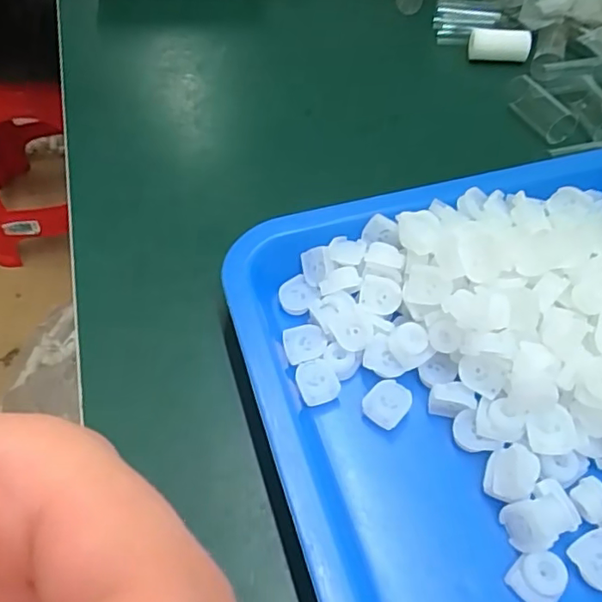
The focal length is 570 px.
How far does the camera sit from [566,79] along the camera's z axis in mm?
396

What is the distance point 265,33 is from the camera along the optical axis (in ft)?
1.538

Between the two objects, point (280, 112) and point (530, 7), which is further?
point (280, 112)

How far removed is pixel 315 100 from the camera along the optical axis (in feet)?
1.683

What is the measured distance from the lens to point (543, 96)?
0.394m

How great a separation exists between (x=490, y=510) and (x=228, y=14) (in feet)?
1.452

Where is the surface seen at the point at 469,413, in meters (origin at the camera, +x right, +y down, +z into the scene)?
(0.068, 0.045, 0.228)

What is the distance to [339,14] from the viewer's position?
48.7cm

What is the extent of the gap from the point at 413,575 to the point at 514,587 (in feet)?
0.111

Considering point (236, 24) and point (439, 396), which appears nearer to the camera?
point (439, 396)

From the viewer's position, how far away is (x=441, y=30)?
456mm

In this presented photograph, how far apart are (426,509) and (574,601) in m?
0.055

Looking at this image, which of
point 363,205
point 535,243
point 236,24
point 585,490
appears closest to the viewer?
point 585,490

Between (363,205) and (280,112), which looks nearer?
(363,205)

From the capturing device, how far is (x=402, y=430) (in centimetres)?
23.3

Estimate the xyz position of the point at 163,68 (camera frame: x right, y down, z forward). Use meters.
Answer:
(-0.102, -0.173, 0.424)

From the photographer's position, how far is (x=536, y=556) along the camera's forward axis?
194 millimetres

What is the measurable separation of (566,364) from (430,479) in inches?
2.68

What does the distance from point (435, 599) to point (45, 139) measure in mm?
1550

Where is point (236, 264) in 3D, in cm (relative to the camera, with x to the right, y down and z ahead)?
(-2.9, -1.7, 25.7)

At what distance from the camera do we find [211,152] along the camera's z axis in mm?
557

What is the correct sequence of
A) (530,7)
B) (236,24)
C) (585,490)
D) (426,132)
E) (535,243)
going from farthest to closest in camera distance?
(426,132) → (236,24) → (530,7) → (535,243) → (585,490)

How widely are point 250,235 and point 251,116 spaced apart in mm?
296
